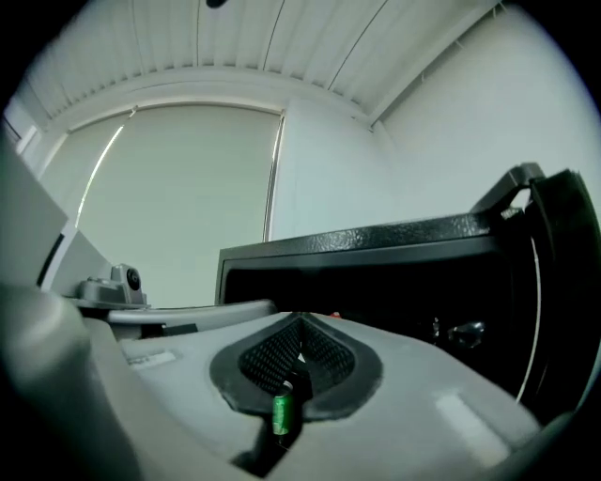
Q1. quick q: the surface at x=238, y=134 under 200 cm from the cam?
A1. Yes.

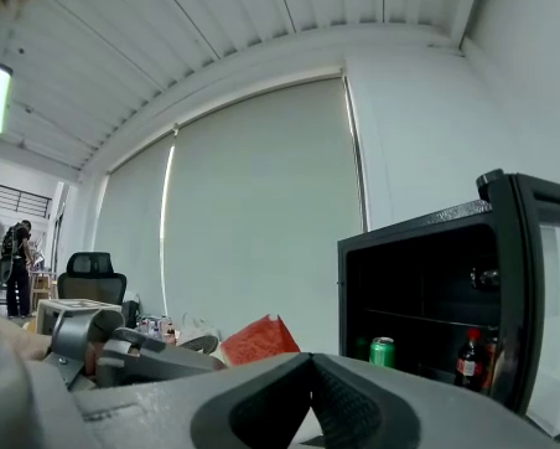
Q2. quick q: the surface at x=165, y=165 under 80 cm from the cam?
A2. No.

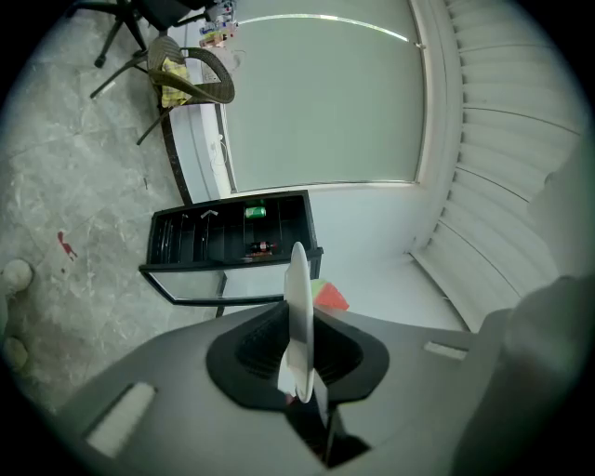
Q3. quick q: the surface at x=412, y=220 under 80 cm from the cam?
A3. No.

